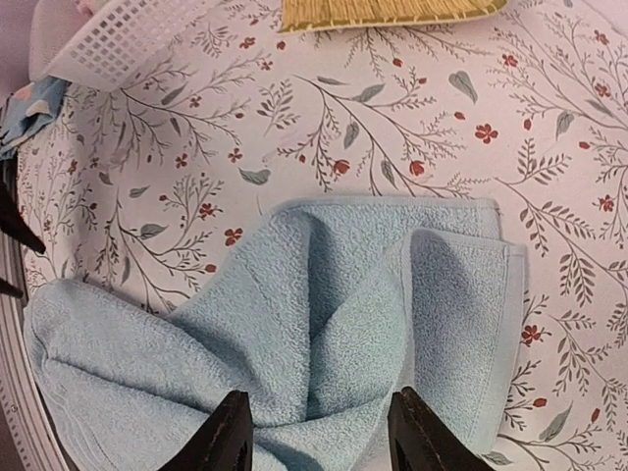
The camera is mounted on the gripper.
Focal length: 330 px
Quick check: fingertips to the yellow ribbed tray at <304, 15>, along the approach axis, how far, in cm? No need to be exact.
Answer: Approximately 24 centimeters.
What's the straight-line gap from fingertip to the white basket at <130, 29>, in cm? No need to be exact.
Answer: 37 centimeters, roughly.
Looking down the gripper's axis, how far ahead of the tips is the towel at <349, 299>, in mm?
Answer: It's 100 millimeters.
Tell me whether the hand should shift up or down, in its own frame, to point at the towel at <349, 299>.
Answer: It's down in the gripper's frame.
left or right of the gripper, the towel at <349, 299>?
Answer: My answer: right.
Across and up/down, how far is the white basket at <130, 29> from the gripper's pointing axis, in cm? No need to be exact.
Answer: Go 19 centimeters left and 16 centimeters up.
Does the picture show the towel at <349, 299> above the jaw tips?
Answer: Yes.
